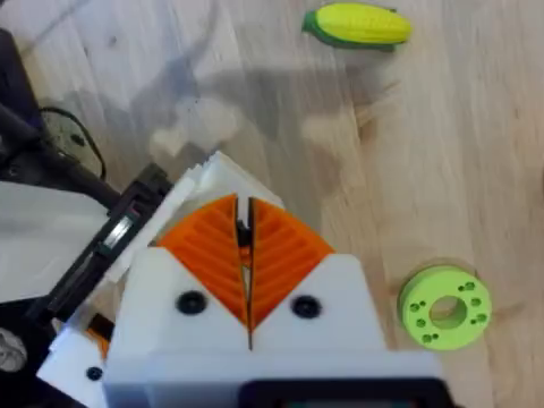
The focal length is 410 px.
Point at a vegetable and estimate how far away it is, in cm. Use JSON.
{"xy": [357, 26], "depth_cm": 34.2}
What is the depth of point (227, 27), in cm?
37.1
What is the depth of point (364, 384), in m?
0.097
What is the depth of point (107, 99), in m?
0.388
